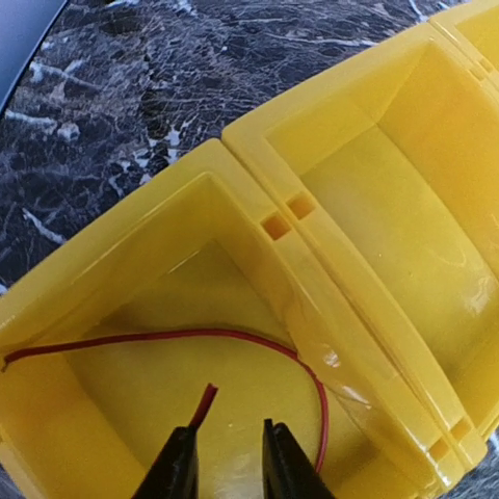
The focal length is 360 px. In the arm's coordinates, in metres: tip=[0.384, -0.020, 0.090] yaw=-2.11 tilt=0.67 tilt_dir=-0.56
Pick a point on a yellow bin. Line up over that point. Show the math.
Yellow bin: pixel (395, 158)
Where the gripper would land: (227, 400)
Offset right in the image ≈ 0.100 m
Offset up in the image ≈ 0.126 m
Image right, in the arm's axes = (cos(yaw), sin(yaw)) = (cos(-2.11), sin(-2.11)) = (-0.513, -0.858)
Image up, in the arm's axes = (-sin(yaw), cos(yaw)) = (0.858, -0.513)
Move = offset right × image right + offset up × image up = 0.100 × (-0.513, -0.858) + 0.126 × (0.858, -0.513) = (0.057, -0.150) m
Goal = tip + move = (0.384, -0.020) + (0.057, -0.150) = (0.441, -0.170) m
Distance to move = √(0.057² + (-0.150)²) = 0.160 m
Lined up before the move (within 0.02 m)? 0.160 ≥ 0.02, so no
